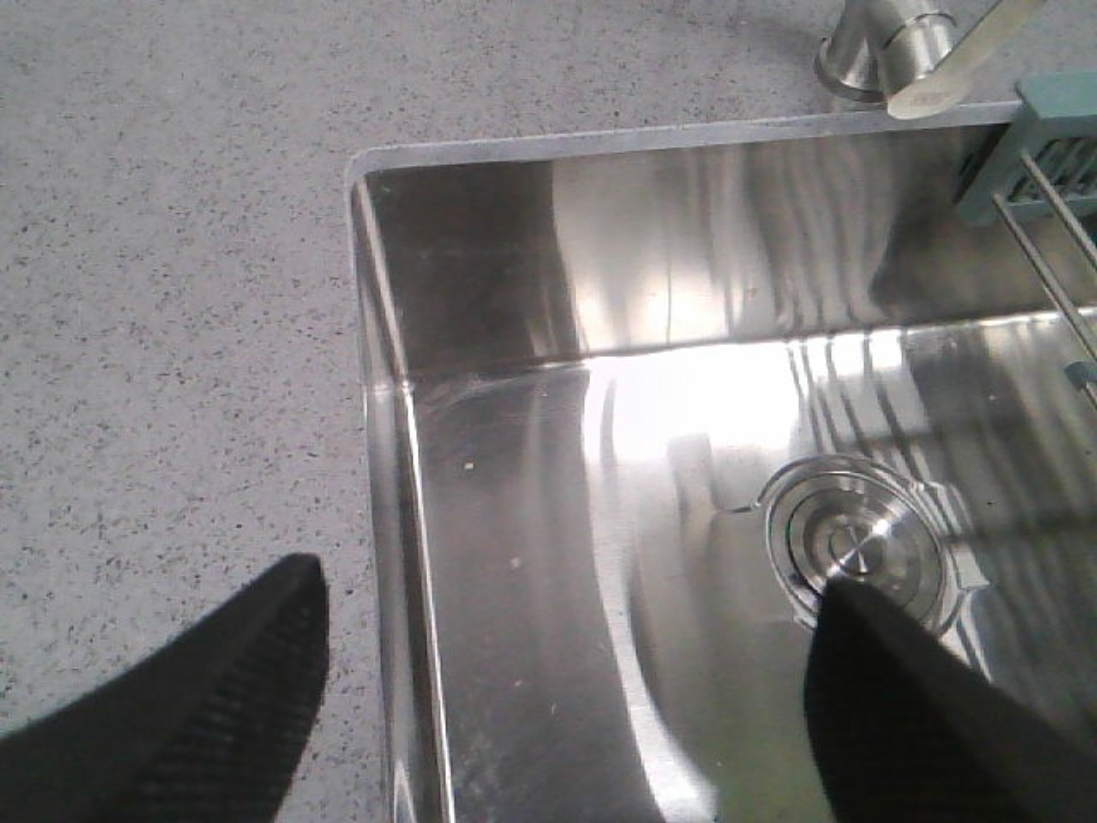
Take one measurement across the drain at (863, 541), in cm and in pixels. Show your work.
True size: about 11.8 cm
Edge pixels: (766, 534), (947, 547)
Size in pixels = sqrt((947 - 766)^2 + (547 - 534)^2) = 181 px
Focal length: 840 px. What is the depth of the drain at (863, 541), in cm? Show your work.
Distance from the camera = focal length * true size / size in pixels = 840 * 11.8 / 181 = 54.8 cm
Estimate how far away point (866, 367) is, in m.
0.613
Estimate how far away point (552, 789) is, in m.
0.456
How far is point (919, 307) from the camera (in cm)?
61.2
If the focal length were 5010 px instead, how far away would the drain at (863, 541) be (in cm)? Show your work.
Distance from the camera = focal length * true size / size in pixels = 5010 * 11.8 / 181 = 326.6 cm
